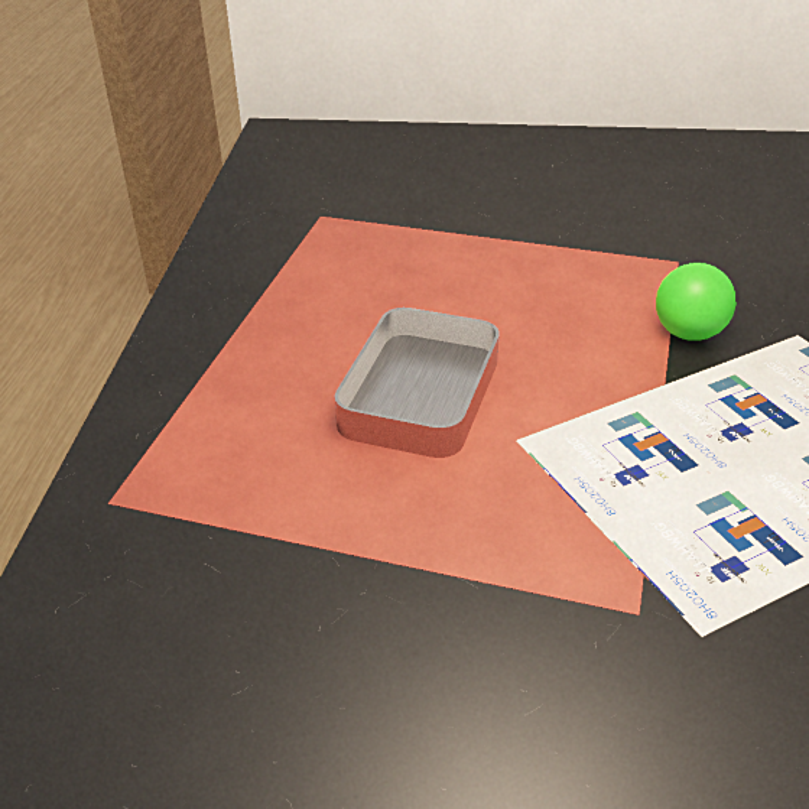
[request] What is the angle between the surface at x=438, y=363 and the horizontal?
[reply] Roughly 0°
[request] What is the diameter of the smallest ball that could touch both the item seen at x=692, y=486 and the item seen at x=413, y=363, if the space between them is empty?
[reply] Roughly 0.04 m
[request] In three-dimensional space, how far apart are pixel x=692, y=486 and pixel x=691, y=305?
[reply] Roughly 0.18 m
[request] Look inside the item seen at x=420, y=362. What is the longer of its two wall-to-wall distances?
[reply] Roughly 0.14 m
